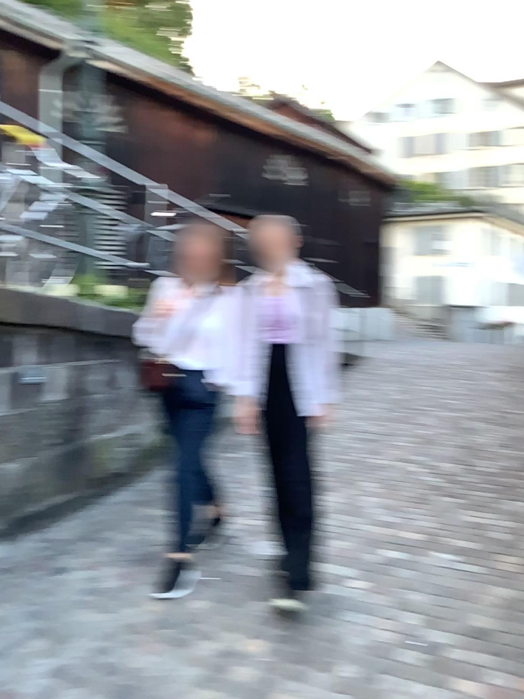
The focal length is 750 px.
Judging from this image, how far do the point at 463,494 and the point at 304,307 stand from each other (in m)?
2.10

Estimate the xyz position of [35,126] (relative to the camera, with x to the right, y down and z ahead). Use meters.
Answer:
(-1.31, -1.29, 4.26)

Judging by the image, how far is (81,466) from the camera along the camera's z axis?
15.0 feet

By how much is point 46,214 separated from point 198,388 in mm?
1811

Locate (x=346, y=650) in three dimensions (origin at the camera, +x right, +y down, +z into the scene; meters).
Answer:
(0.32, 1.15, 2.96)

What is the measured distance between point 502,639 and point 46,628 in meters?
1.82

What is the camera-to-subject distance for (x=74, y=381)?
4.46m

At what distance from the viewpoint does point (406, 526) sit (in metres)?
4.32

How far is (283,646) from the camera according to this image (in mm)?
2970

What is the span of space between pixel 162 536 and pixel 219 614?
93cm

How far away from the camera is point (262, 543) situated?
400 centimetres

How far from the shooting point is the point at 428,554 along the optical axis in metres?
3.92

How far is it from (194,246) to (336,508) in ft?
6.33

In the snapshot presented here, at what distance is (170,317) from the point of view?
3.62 metres

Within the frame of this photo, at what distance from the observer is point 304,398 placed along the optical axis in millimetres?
3423

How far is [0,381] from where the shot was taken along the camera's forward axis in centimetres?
379

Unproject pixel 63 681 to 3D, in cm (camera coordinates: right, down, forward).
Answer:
(-70, 117, 270)
